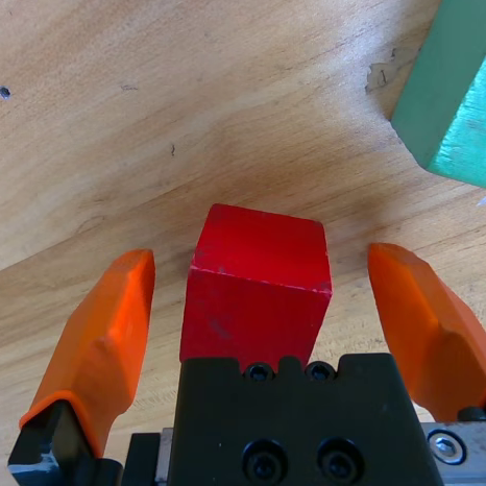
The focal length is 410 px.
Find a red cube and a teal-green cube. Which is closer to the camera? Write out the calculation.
Red cube: pixel (260, 290), depth ≈ 11.0 cm
Teal-green cube: pixel (482, 116), depth ≈ 8.2 cm
Compare the depths: 8.2 < 11.0
Answer: teal-green cube
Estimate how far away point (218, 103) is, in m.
0.128
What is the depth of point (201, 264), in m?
0.111
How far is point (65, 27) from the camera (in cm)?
12.2
